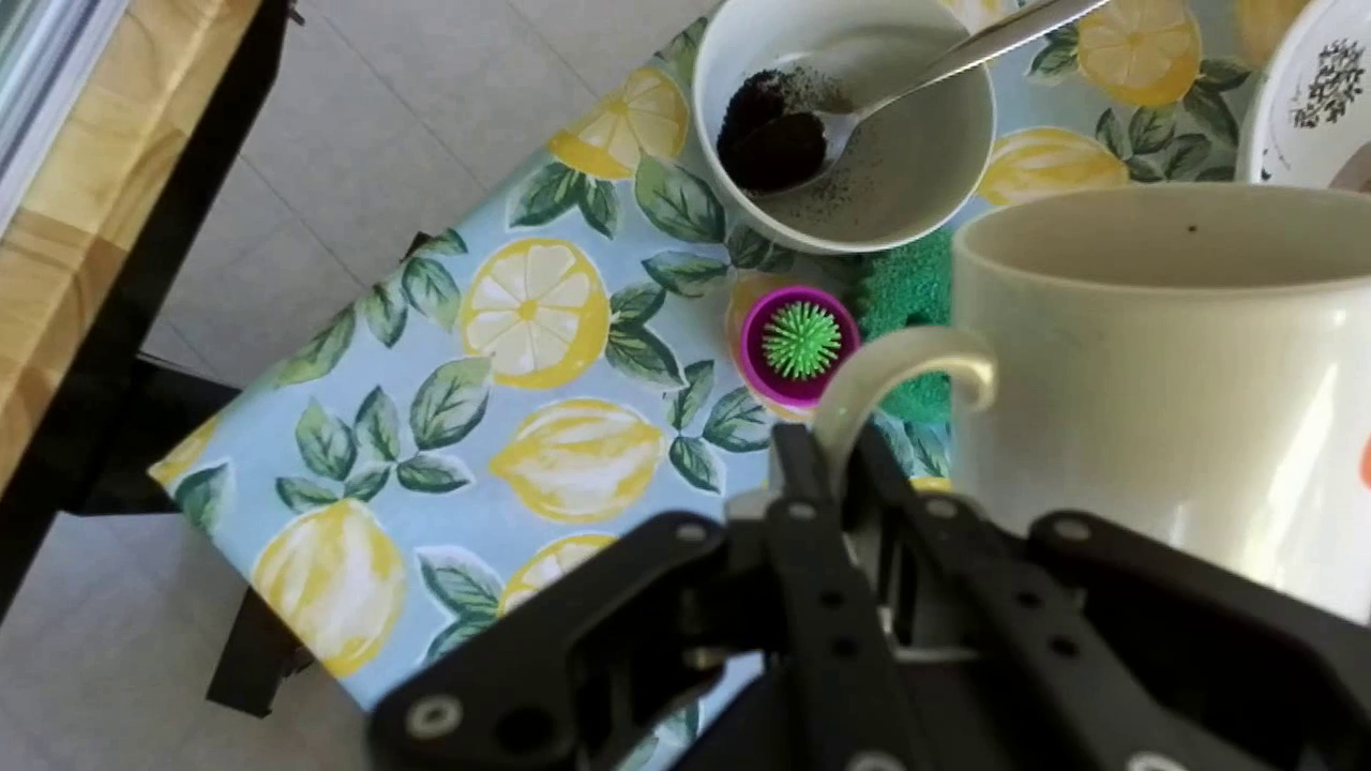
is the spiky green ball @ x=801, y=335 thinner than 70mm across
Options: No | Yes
Yes
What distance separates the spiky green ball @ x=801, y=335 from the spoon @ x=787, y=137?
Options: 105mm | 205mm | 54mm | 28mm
105mm
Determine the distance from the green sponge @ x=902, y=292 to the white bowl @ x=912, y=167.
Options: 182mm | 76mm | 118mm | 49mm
76mm
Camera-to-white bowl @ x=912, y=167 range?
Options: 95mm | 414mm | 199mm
414mm
